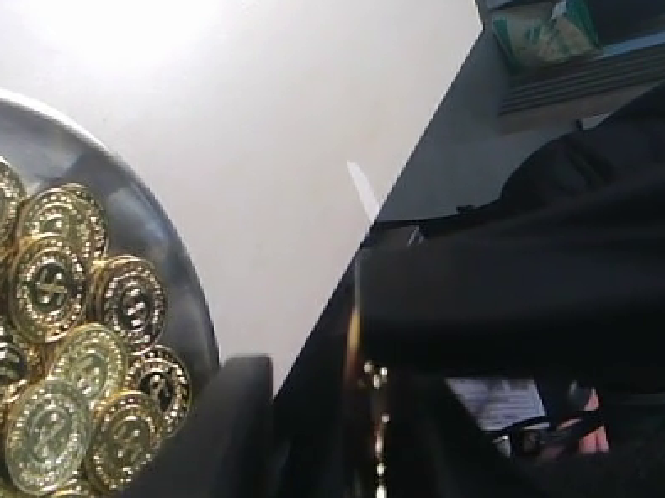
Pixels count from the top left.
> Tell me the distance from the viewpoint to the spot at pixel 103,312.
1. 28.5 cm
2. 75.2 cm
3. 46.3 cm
1. 28.5 cm
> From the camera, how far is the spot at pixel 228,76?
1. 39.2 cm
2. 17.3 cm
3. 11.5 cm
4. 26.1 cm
1. 39.2 cm
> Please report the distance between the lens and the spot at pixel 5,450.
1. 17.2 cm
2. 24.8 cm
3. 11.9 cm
2. 24.8 cm
